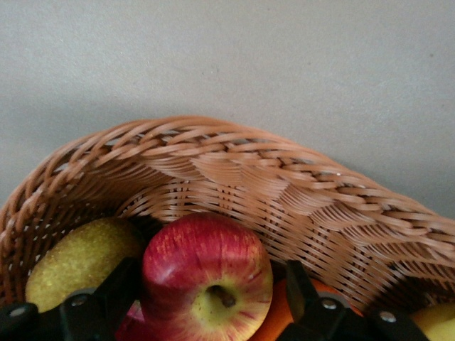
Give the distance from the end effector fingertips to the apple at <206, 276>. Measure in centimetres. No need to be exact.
about 4 cm
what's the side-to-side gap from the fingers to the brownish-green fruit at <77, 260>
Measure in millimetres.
left by 66 mm
